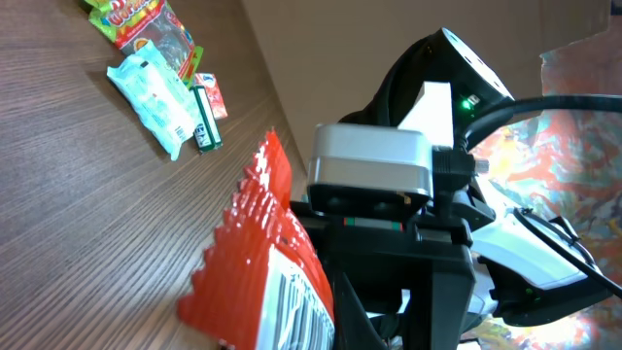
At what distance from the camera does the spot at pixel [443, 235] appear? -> 155 mm
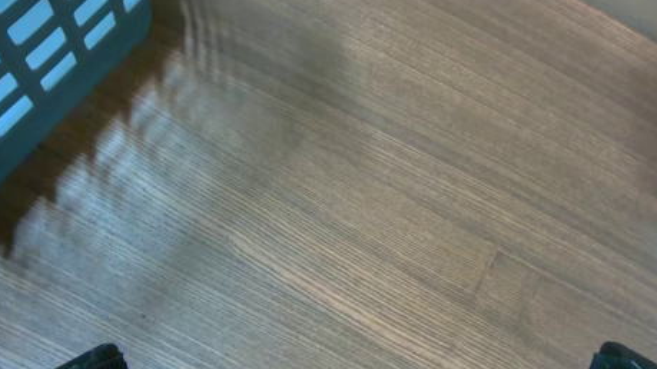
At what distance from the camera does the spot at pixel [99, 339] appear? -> 278 mm
